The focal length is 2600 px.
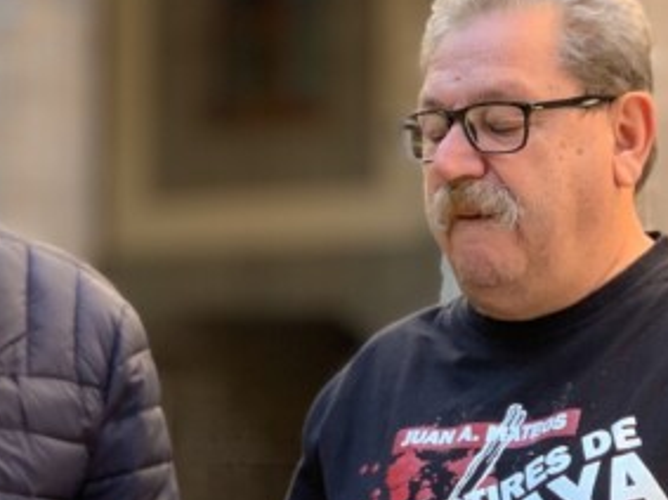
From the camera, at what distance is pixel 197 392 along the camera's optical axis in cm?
326

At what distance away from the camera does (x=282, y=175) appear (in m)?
18.5

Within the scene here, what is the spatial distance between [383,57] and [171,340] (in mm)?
14587

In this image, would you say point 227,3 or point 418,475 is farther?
point 227,3

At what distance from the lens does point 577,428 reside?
2.45 m

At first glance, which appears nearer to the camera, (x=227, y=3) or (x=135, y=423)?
(x=135, y=423)

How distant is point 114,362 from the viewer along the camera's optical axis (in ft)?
9.12

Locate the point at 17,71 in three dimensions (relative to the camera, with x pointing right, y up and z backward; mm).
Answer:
(-1585, 896, -12997)

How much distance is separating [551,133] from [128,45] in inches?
687

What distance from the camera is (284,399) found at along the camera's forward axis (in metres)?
3.18

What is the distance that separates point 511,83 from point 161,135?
16983 mm

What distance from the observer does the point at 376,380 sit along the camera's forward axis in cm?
265

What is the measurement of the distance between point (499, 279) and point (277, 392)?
771 mm

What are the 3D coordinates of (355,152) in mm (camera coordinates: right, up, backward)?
(145, 678, -18071)

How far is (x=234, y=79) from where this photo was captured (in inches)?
752

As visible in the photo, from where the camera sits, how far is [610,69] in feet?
8.16

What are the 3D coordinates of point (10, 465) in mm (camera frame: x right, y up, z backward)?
(-335, -224, -2673)

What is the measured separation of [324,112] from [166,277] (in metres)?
1.84

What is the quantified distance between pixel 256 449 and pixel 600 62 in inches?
33.1

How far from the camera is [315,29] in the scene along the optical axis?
1856cm

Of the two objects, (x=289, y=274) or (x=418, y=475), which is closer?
(x=418, y=475)
